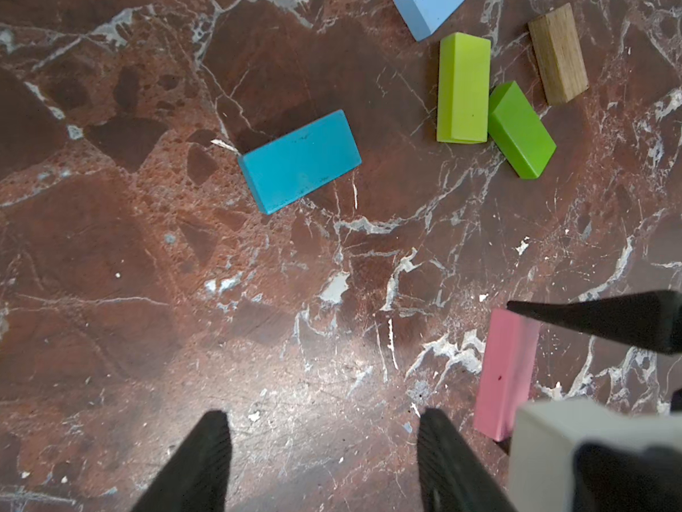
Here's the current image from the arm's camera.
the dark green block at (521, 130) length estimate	65 mm.
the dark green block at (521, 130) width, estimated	36 mm.
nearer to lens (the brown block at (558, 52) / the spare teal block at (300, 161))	The spare teal block.
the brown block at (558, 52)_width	34 mm.
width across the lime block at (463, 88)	34 mm.
